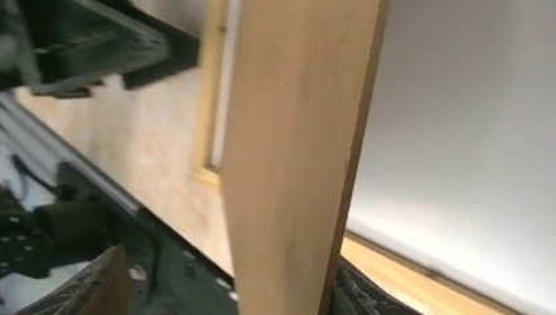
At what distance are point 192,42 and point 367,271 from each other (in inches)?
8.37

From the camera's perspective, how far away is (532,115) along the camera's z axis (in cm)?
27.5

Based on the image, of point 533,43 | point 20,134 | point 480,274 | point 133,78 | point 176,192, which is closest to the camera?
point 533,43

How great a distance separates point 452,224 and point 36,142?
20.91 inches

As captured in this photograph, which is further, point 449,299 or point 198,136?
point 198,136

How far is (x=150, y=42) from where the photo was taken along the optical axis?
33.7cm

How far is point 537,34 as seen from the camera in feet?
0.884

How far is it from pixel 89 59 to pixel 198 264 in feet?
0.650

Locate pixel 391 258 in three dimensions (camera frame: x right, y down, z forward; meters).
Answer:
(0.064, 0.057, 0.334)

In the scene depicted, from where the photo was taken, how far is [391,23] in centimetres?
31.8

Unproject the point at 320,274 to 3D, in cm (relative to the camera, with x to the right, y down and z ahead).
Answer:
(0.9, 2.6, 12.7)

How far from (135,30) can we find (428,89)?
6.62 inches

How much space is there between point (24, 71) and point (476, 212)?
0.266 metres

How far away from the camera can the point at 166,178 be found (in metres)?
0.492

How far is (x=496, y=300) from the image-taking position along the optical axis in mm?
296

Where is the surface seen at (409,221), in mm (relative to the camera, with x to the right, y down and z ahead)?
(72, 36, 325)

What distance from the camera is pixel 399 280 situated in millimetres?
330

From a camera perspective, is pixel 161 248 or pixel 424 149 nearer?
pixel 424 149

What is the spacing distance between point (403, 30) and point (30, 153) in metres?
0.532

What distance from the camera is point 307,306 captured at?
0.133 m

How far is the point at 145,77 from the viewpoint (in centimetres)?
43.8

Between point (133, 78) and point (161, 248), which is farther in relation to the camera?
point (161, 248)

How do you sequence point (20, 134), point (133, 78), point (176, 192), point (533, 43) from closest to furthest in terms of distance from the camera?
1. point (533, 43)
2. point (133, 78)
3. point (176, 192)
4. point (20, 134)
